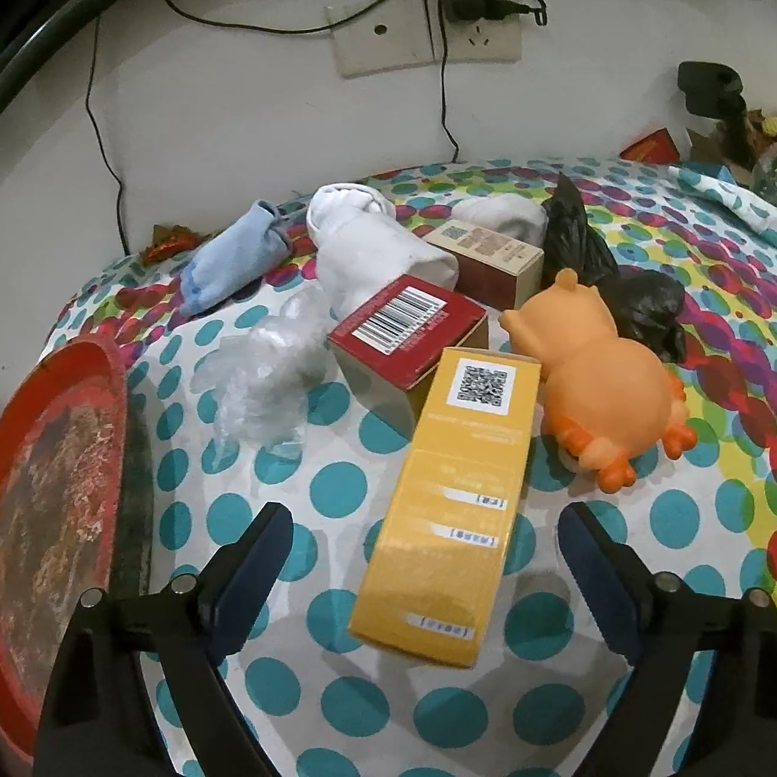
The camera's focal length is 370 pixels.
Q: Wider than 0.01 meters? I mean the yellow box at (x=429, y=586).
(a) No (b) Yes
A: b
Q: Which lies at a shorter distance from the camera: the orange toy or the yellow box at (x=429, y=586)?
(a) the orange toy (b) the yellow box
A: b
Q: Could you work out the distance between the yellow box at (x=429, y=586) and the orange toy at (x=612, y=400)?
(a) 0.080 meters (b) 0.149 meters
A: a
